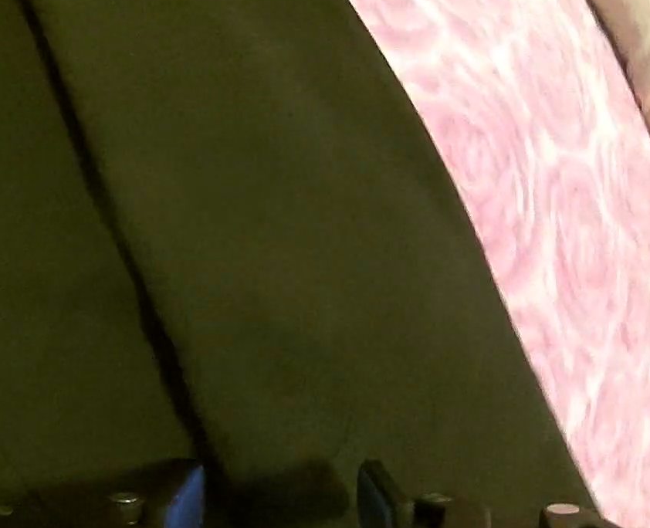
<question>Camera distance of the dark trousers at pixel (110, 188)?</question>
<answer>0.147 metres</answer>
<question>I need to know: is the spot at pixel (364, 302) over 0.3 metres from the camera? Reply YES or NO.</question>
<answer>NO</answer>
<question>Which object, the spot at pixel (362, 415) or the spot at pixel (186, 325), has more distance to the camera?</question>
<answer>the spot at pixel (362, 415)</answer>
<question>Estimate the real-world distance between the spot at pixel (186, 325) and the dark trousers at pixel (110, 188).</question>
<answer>0.042 metres</answer>
